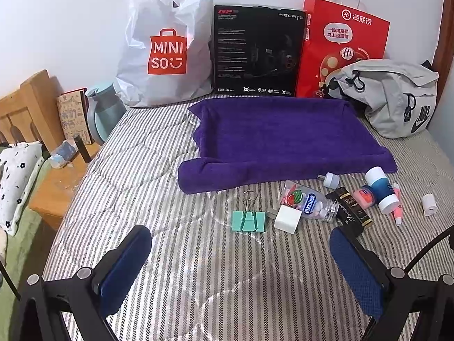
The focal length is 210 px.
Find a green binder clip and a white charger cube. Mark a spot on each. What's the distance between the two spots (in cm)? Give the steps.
Green binder clip: pixel (249, 220), depth ≈ 26.4 cm
White charger cube: pixel (287, 218), depth ≈ 25.2 cm
Difference in the image plane ≈ 4.8 cm
Depth difference = 26.4 − 25.2 = 1.2 cm
Straight-line distance = √(difference in the image plane² + depth difference²) = √(4.8² + 1.2²) = 4.9 cm
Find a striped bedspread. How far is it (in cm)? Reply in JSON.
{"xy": [216, 301], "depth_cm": 19.8}
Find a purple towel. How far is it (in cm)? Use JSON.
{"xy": [249, 140], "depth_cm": 39.1}
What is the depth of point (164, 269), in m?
0.221
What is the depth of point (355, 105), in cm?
47.8
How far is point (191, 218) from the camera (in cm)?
27.8
